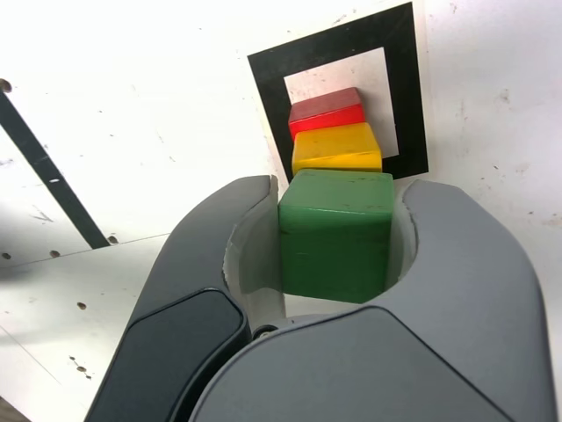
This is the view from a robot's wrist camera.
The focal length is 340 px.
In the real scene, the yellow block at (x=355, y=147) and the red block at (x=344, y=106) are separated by 4 cm, point to point.
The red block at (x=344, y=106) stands 4 cm high.
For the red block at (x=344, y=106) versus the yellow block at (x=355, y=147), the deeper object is the red block.
